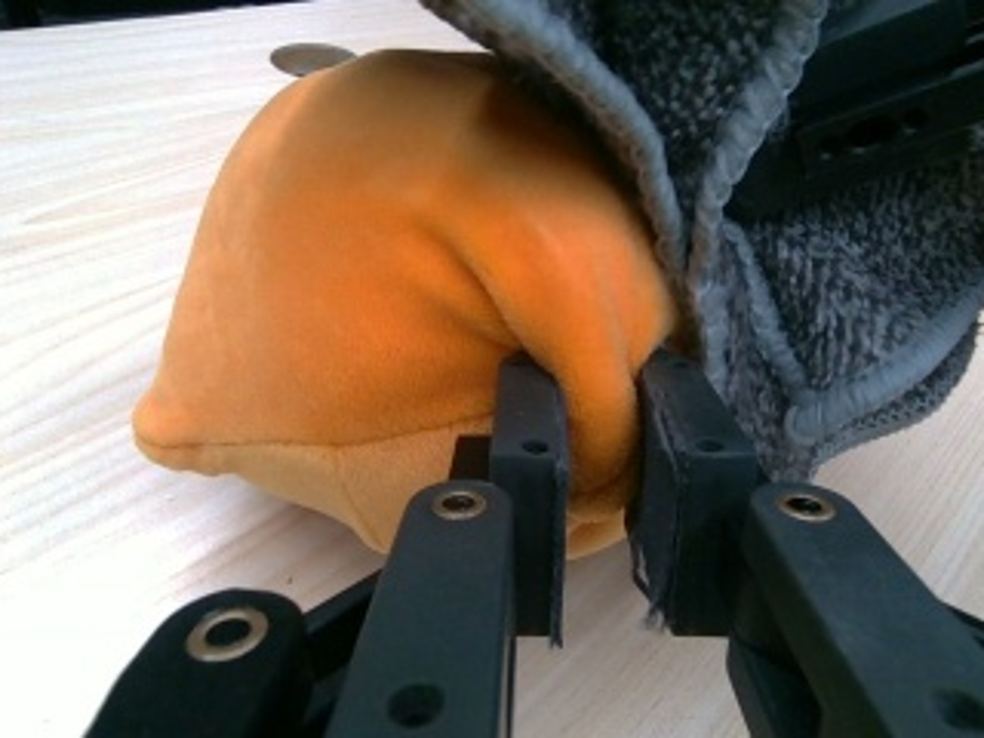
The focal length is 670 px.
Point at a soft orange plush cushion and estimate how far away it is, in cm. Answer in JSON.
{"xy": [392, 290], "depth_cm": 9.4}
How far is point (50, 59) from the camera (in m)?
0.322
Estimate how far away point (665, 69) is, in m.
0.092
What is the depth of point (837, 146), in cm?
9.5
